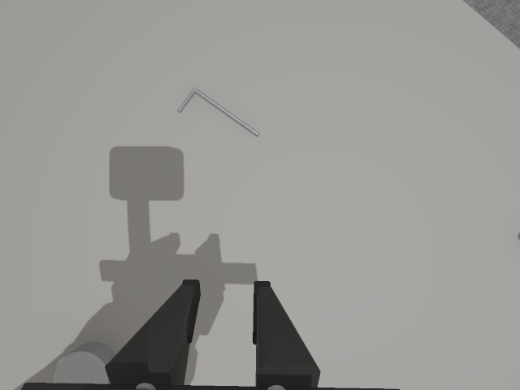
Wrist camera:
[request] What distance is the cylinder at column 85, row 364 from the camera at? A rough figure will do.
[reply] 23 centimeters.
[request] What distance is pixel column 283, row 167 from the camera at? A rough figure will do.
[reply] 26 centimeters.
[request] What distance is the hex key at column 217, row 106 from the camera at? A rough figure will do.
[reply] 26 centimeters.
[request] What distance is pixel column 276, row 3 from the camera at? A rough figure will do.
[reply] 27 centimeters.
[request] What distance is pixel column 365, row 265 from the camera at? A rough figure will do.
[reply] 25 centimeters.
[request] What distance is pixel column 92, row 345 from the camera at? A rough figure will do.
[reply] 24 centimeters.
